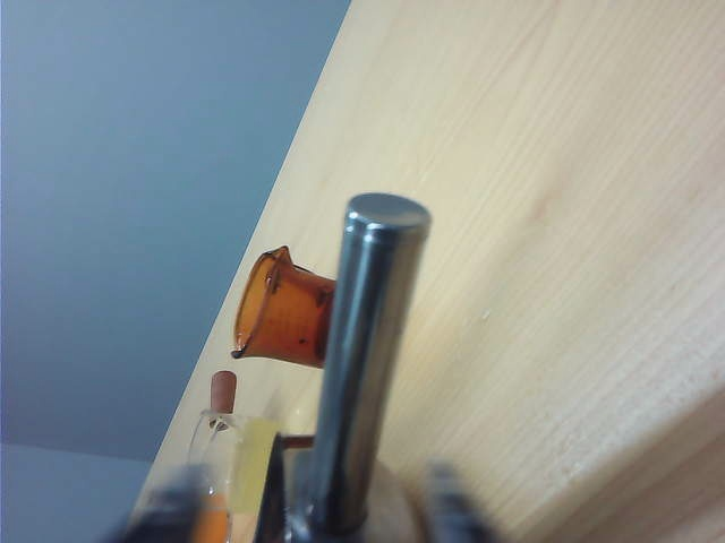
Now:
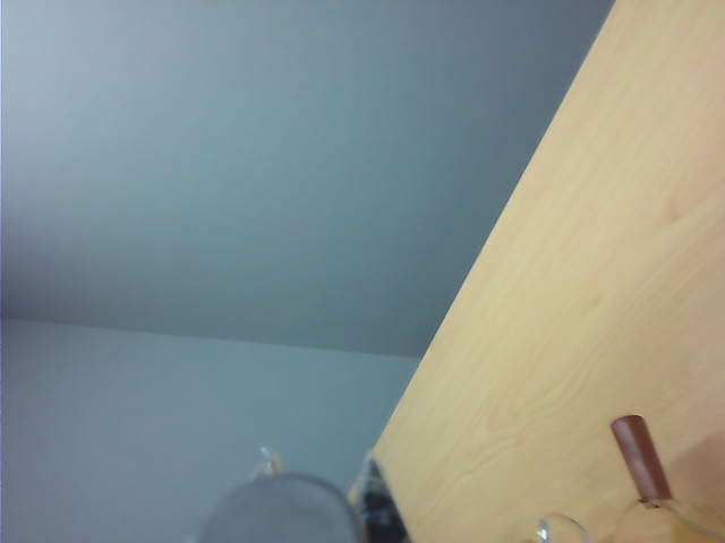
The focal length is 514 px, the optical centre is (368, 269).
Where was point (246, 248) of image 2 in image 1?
[38, 330]
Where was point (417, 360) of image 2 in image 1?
hidden
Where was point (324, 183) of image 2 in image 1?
[137, 271]
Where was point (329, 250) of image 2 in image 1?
[134, 341]
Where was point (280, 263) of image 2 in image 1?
[76, 350]
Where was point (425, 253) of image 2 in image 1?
hidden
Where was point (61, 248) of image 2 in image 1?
out of view
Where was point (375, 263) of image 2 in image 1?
[184, 358]
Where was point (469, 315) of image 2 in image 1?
[204, 361]
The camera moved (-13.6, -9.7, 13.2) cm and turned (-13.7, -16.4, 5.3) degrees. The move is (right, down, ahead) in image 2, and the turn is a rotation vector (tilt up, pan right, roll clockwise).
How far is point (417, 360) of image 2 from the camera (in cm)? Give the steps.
Match in image 1: hidden, so can't triangulate
Estimated depth ≈ 266.6 cm
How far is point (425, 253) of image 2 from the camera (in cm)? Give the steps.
Match in image 1: hidden, so can't triangulate
Estimated depth ≈ 212.9 cm
